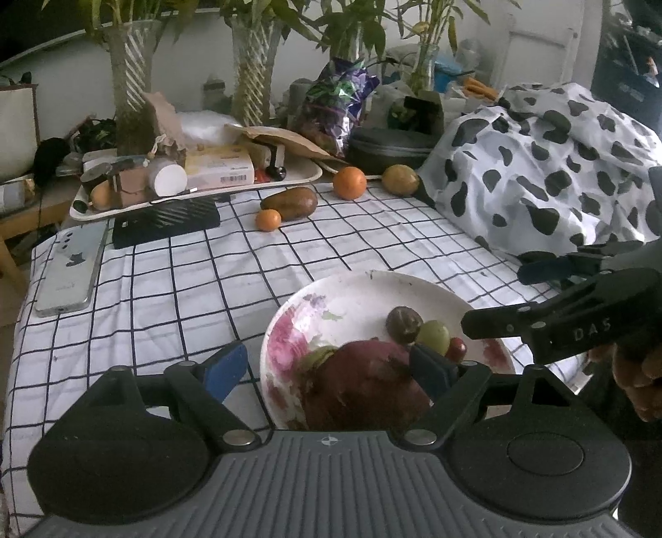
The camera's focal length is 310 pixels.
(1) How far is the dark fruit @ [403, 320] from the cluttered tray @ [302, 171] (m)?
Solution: About 0.366 m, straight-line.
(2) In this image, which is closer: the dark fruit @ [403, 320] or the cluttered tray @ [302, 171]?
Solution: The dark fruit is nearer the lens.
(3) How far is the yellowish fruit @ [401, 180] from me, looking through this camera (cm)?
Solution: It's 48.7 cm away.
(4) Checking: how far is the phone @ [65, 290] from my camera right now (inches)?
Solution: The camera is 9.4 in from the phone @ [65, 290].
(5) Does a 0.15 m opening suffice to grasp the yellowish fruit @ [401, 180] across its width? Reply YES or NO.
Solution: YES
